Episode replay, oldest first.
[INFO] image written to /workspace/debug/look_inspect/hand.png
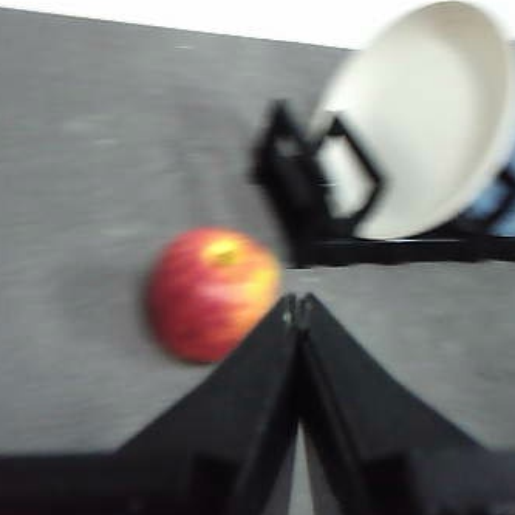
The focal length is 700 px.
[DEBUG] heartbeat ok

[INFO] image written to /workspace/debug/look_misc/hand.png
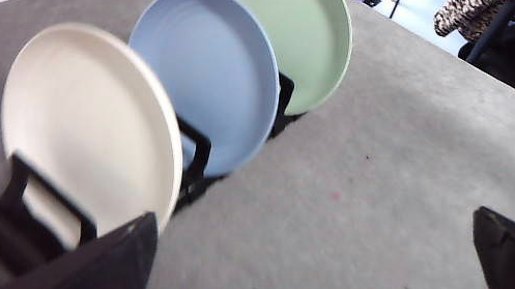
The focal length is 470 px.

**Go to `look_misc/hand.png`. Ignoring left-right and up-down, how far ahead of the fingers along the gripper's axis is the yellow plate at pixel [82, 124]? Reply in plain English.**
Counting only the direction the gripper points, the yellow plate at pixel [82, 124] is ahead of the jaw tips by 317 millimeters.

